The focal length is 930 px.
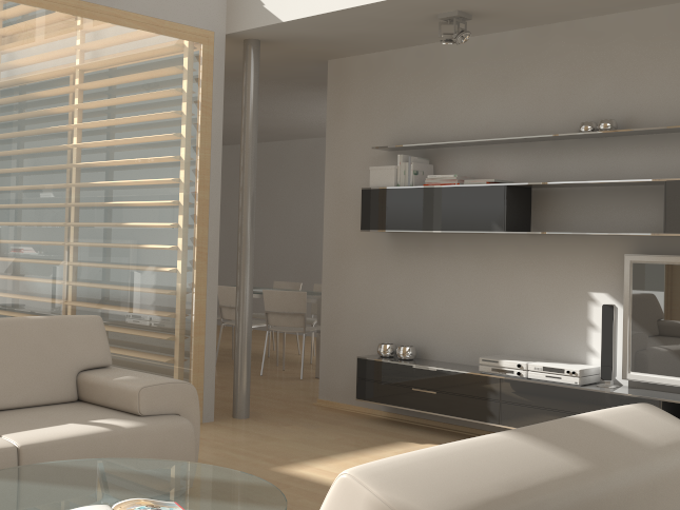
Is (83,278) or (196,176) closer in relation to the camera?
(83,278)

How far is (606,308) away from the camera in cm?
558

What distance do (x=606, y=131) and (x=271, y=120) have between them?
6.04 m

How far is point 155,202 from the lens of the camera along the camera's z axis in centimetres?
607

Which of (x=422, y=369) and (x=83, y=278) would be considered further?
(x=422, y=369)

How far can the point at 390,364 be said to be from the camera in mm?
6468

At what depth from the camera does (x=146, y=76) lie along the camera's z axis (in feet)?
19.6

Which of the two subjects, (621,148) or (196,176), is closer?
(621,148)

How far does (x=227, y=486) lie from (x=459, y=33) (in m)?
3.42

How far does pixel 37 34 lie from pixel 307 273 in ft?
25.0

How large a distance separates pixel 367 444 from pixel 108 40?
301cm

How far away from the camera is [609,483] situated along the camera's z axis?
6.67ft

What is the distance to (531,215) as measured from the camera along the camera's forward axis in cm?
607

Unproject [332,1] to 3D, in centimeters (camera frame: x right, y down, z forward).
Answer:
(-5, -158, 578)

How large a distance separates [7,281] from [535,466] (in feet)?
13.5

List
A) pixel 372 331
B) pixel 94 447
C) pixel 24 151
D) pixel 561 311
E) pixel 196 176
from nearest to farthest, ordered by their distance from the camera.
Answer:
pixel 94 447, pixel 24 151, pixel 561 311, pixel 196 176, pixel 372 331

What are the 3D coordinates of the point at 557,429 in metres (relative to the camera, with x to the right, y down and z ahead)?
(0.49, 0.40, 2.16)

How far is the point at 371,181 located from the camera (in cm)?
662

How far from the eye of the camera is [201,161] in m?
6.35

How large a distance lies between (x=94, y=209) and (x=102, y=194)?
0.11 metres

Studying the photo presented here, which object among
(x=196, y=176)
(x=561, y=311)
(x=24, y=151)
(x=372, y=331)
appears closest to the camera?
(x=24, y=151)

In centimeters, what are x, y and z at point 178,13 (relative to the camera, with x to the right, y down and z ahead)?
(-108, -162, 616)

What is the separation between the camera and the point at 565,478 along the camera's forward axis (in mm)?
1936
